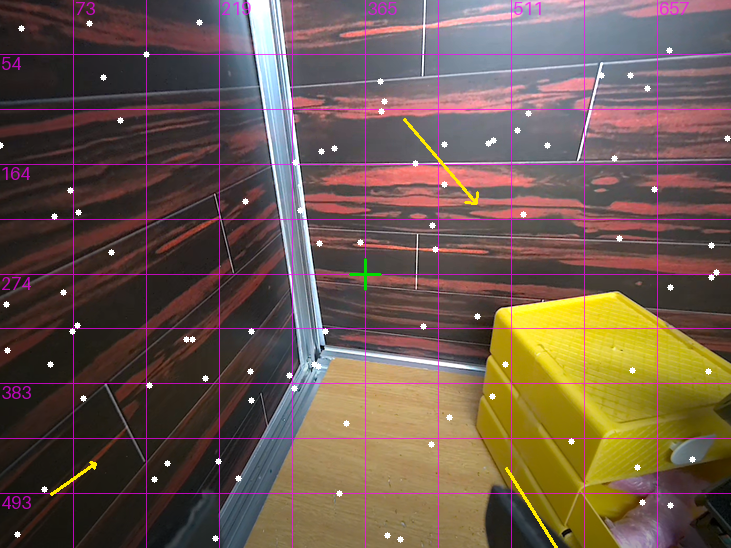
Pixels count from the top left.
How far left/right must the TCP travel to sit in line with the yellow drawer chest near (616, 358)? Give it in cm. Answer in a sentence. Measured left/right from the fingertips, the yellow drawer chest near (616, 358) sits 29.4 cm to the right.
